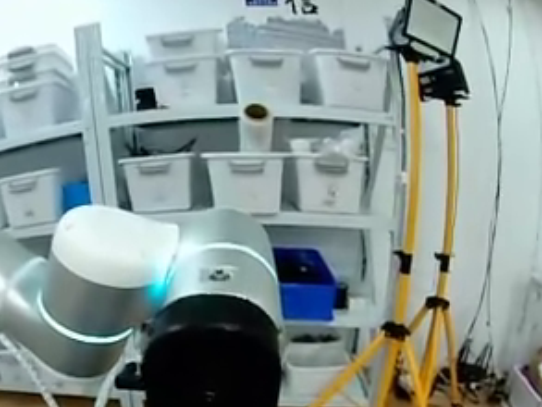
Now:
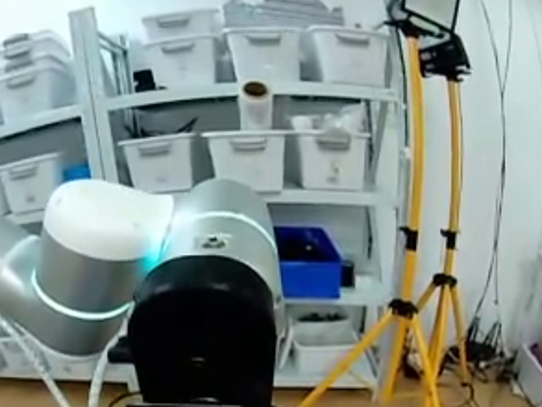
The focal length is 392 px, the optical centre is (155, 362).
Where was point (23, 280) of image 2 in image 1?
[28, 302]
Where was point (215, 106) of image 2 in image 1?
[215, 127]
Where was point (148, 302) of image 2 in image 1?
[162, 338]
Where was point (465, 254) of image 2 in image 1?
[458, 277]
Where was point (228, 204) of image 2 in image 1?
[232, 235]
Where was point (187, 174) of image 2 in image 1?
[186, 194]
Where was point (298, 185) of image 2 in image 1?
[295, 208]
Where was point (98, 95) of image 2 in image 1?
[100, 112]
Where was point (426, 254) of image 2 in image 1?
[419, 277]
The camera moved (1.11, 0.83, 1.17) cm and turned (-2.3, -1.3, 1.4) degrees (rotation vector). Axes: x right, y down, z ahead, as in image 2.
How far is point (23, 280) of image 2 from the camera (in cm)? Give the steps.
Same point in image 1: (28, 302)
Lens distortion: too large to triangulate
Depth by eye ~ 34.8 cm
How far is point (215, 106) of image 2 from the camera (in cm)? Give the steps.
Same point in image 1: (215, 127)
Lens distortion: too large to triangulate
Depth by eye ~ 149.4 cm
